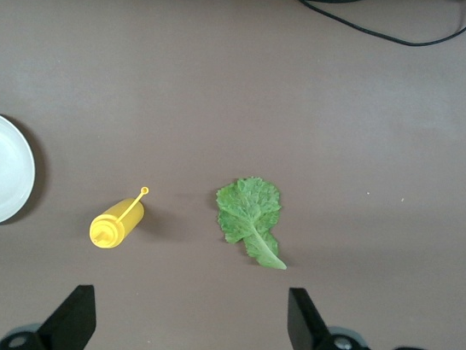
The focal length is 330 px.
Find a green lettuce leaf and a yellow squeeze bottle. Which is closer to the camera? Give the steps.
Green lettuce leaf: pixel (249, 207), depth: about 57.0 cm
Yellow squeeze bottle: pixel (108, 229), depth: about 43.6 cm
Depths: 43.6 < 57.0
Answer: yellow squeeze bottle
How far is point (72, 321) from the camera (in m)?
0.13
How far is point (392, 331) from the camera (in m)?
0.62
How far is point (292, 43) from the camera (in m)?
0.56
